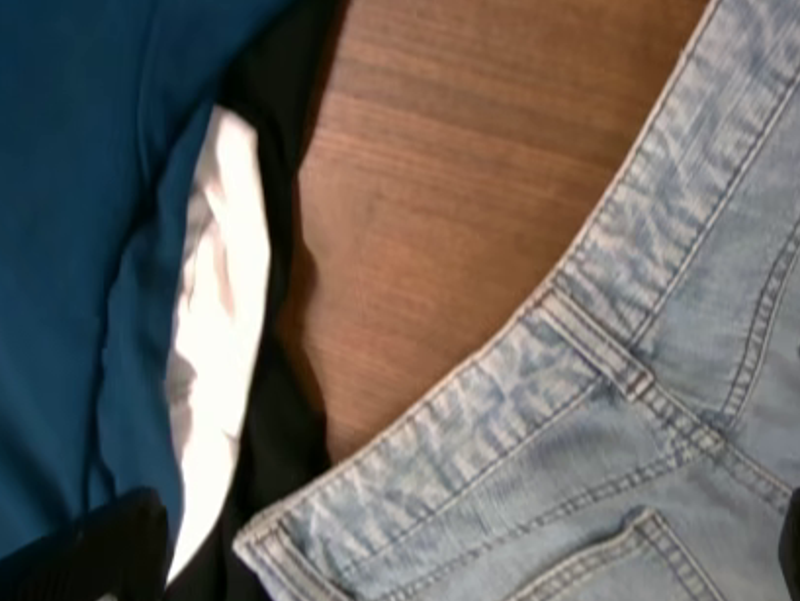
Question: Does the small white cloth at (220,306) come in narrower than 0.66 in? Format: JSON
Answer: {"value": false}

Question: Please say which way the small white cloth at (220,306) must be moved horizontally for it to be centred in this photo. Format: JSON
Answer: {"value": "right"}

